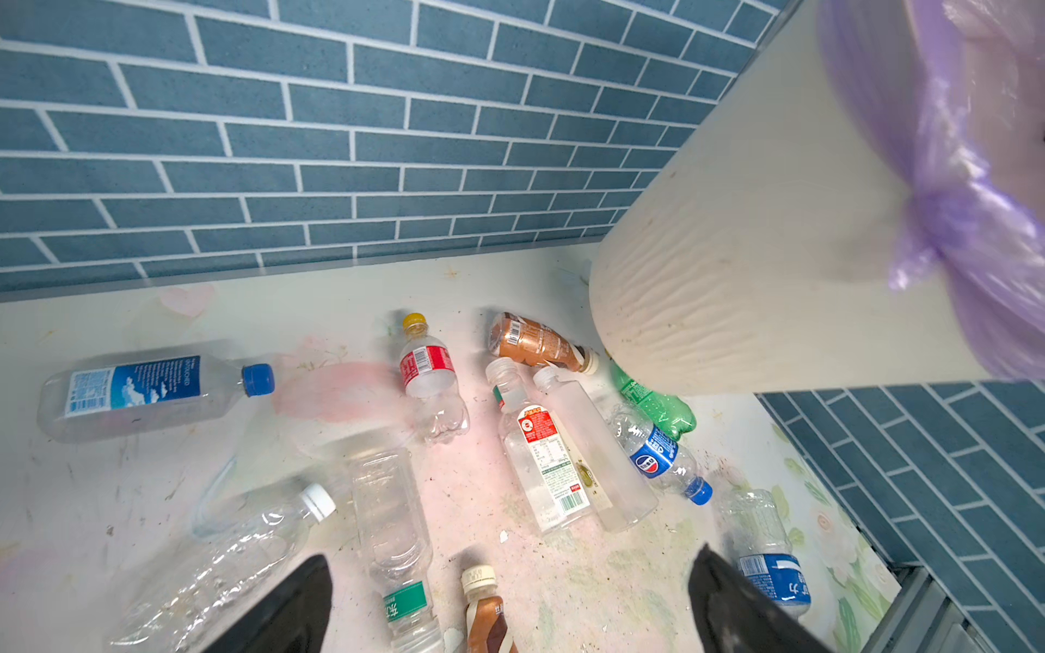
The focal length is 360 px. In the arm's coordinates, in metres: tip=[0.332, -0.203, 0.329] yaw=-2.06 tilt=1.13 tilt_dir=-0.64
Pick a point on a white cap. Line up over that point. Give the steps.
White cap: at (317, 499)
Where the gripper would land: (400, 626)
Gap right in the picture: about -0.090 m
Gap up in the picture: about 0.089 m
Picture right, in the arm's axes = (cos(yaw), sin(yaw)) = (cos(-2.06), sin(-2.06)) = (-0.470, -0.883)
Picture up, in the arm's axes = (-sin(yaw), cos(yaw)) = (0.883, -0.470)
Move = gap right * picture right + gap up * picture up = -0.090 * (-0.470, -0.883) + 0.089 * (0.883, -0.470) = (0.121, 0.038) m
Target = tip + move = (0.332, -0.203) + (0.121, 0.038) = (0.453, -0.165) m
Length of the move = sqrt(0.121^2 + 0.038^2) = 0.127 m
Already lined up (within 0.02 m)? 0.127 >= 0.02, so no
